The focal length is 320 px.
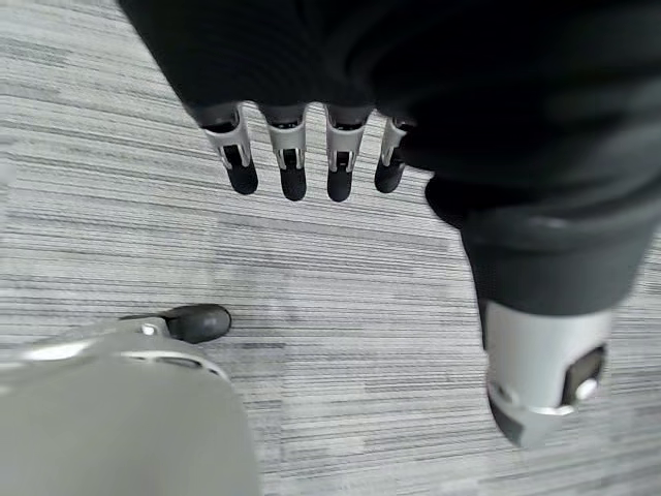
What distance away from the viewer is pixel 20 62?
50.6 cm

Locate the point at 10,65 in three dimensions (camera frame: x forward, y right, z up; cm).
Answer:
(50.2, -52.5, 32.2)

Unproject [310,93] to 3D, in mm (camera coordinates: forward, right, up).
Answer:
(81, -7, 43)

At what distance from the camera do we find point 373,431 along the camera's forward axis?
677 millimetres

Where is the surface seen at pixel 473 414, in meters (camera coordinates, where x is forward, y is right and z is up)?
(0.762, 0.320, -0.351)

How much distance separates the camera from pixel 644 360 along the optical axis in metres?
0.98

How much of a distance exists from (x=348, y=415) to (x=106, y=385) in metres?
0.53

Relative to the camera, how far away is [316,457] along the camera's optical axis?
0.64 meters

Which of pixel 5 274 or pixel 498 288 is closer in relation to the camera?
pixel 498 288

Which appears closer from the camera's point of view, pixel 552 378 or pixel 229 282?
pixel 552 378

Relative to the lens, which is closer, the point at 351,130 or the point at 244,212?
the point at 351,130

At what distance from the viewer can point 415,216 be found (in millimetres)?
725

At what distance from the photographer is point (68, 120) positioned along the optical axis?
52.4 centimetres

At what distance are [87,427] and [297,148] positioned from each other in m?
0.20

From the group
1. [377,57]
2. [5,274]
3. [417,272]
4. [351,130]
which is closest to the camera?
[377,57]

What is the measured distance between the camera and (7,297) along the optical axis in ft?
1.62

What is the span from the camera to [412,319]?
715mm

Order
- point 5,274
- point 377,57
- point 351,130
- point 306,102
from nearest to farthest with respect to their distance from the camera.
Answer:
point 377,57, point 306,102, point 351,130, point 5,274

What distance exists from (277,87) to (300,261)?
22.03 inches

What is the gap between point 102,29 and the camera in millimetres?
543

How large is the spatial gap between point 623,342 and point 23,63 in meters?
1.52

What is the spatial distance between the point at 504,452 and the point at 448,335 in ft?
1.09

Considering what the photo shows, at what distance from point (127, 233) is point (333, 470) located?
59.0cm
